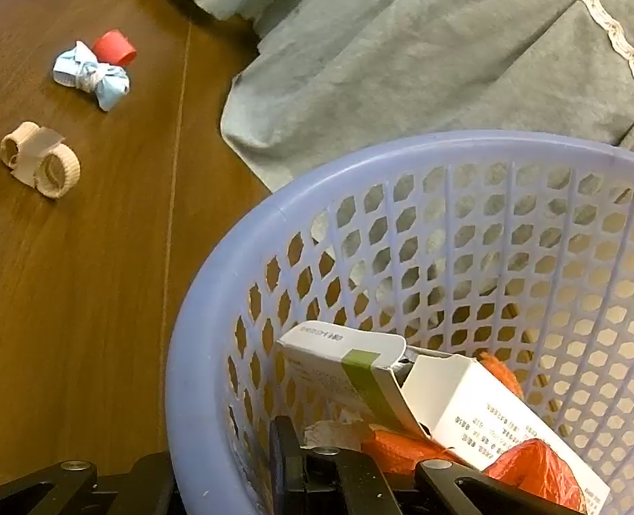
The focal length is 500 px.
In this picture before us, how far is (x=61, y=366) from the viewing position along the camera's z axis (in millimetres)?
196

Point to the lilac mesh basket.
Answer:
[389, 177]

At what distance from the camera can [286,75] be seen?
530 millimetres

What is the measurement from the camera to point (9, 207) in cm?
22.1

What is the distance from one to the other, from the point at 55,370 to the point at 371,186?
0.15 m

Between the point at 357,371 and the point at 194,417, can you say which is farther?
the point at 357,371

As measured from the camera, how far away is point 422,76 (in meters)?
0.46

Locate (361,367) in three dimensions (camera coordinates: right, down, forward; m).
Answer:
(0.012, 0.029, 0.131)

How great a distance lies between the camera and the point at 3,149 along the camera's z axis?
23.1 centimetres

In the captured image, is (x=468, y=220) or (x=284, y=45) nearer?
(x=468, y=220)

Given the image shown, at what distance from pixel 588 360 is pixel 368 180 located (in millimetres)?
146

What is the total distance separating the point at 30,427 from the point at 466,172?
206mm

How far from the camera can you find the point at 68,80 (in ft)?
1.05

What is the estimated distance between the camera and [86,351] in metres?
0.21

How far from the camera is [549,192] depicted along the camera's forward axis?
0.20 metres

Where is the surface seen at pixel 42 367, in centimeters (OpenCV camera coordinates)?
(-11.6, 4.5, 18.8)

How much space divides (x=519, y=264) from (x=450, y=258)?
0.04 m

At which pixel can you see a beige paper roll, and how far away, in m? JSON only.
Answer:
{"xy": [40, 161], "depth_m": 0.234}

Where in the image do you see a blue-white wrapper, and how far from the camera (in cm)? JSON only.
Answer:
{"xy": [91, 76], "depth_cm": 32.4}

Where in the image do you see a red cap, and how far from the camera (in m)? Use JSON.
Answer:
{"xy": [114, 45], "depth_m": 0.361}

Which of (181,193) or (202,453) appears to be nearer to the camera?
(202,453)

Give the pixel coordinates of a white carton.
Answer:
(456, 401)
